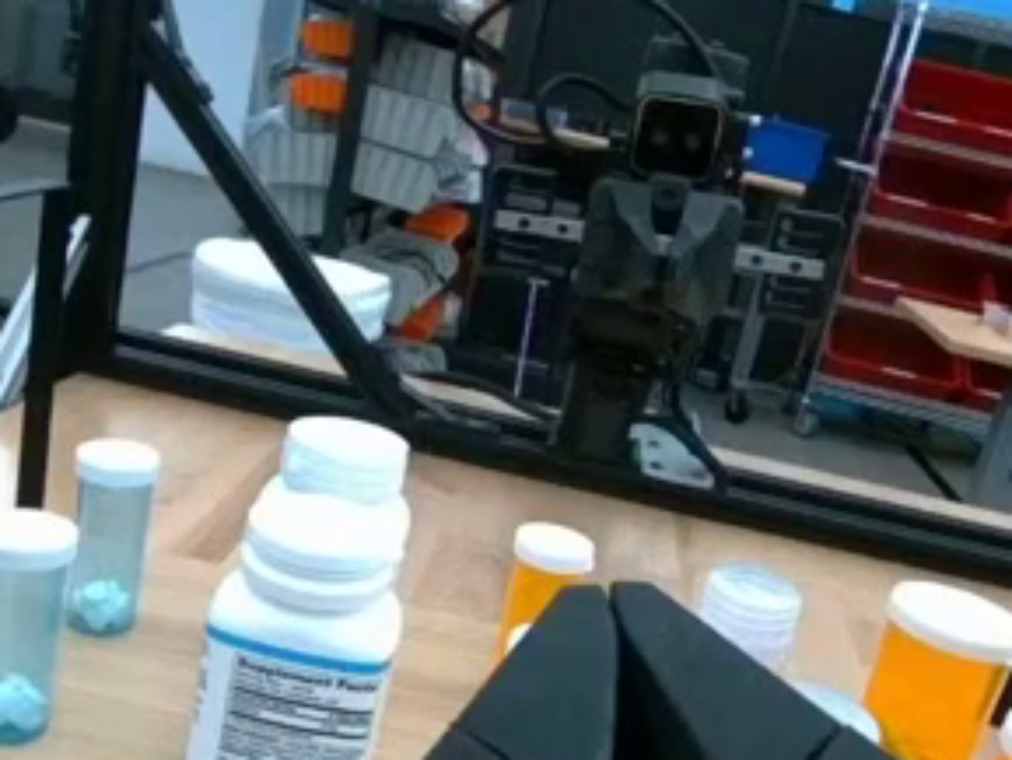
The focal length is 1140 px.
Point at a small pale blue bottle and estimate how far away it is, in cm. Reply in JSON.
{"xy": [117, 464], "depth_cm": 36.2}
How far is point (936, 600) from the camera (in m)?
0.385
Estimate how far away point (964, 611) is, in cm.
38.2
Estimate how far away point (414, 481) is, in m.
0.717
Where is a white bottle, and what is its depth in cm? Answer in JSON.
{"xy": [302, 614], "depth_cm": 28.1}
